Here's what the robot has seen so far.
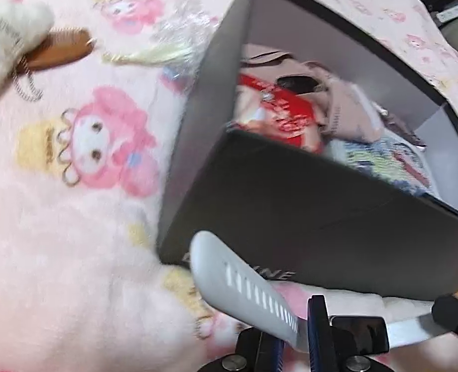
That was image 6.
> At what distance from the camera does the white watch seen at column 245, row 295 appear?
7.9 centimetres
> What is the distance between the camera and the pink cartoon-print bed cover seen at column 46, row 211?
15.1 centimetres
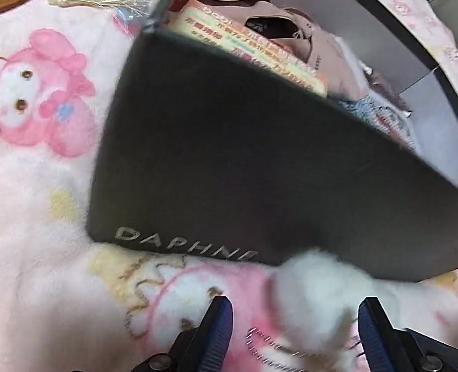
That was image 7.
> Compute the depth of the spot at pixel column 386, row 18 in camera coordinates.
23.9 centimetres
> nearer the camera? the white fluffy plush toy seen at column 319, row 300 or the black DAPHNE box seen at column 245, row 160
The black DAPHNE box
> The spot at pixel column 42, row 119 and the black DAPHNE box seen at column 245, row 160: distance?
10.9 centimetres
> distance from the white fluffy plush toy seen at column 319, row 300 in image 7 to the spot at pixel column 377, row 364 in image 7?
4.8 centimetres
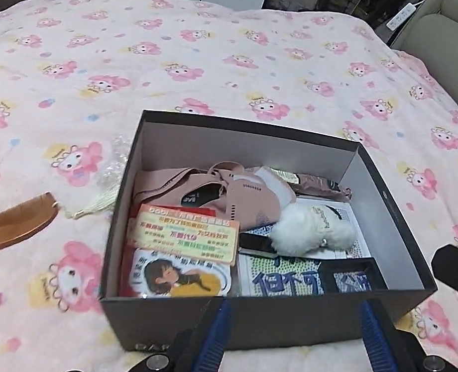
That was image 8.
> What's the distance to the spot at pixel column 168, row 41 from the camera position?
73.3 centimetres
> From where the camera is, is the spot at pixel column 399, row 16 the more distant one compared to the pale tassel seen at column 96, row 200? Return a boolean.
True
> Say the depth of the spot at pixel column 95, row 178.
38.9 centimetres
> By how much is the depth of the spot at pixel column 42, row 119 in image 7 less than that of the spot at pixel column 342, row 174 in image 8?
30.7 centimetres
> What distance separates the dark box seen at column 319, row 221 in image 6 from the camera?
13.6 centimetres
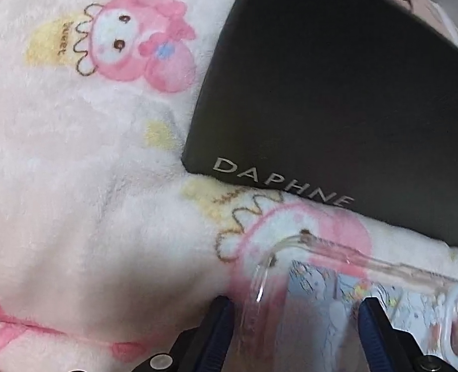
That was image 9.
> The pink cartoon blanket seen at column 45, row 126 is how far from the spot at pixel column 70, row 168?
3.5 centimetres
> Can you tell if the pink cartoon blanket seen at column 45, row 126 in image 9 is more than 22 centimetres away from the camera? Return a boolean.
False
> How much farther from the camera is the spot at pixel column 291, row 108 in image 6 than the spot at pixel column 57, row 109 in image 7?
10.0 centimetres
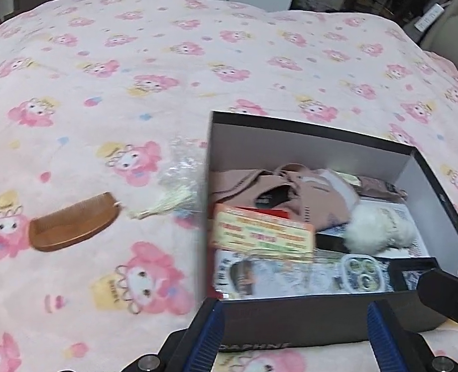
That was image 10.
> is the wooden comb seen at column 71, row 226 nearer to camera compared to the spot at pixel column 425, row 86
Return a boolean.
True
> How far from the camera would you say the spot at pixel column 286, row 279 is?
26.7 centimetres
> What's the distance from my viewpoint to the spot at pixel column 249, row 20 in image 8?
94.7 centimetres
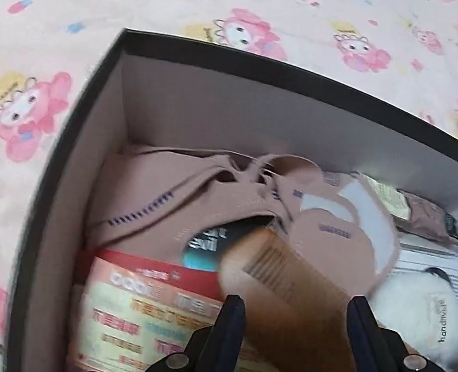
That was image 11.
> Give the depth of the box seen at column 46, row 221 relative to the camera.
10.1 centimetres
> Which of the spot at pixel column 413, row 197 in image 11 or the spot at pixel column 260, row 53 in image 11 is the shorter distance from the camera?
The spot at pixel column 413, row 197 in image 11
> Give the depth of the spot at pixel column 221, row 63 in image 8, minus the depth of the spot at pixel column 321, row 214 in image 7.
58.7 centimetres
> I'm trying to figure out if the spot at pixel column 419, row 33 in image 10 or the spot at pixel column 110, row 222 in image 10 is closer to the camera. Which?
The spot at pixel column 110, row 222 in image 10
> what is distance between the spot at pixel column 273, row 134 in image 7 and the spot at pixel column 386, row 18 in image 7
26.3 centimetres
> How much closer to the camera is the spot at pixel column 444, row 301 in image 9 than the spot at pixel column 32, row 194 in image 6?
3.0 centimetres
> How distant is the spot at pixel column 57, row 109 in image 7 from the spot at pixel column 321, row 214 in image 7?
13.2 centimetres
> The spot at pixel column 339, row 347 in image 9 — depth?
11.0 centimetres
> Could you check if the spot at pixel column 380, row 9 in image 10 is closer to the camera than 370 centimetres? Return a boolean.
True
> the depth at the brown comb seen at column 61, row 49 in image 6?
21.1 centimetres
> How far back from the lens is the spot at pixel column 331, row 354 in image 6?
8.0 centimetres
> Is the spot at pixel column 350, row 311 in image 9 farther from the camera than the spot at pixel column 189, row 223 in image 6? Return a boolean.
False
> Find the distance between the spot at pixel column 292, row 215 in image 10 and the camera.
33.7 centimetres
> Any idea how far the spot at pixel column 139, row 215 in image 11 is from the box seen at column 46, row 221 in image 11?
6.0 centimetres
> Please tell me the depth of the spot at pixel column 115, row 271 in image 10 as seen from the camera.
29.9 centimetres
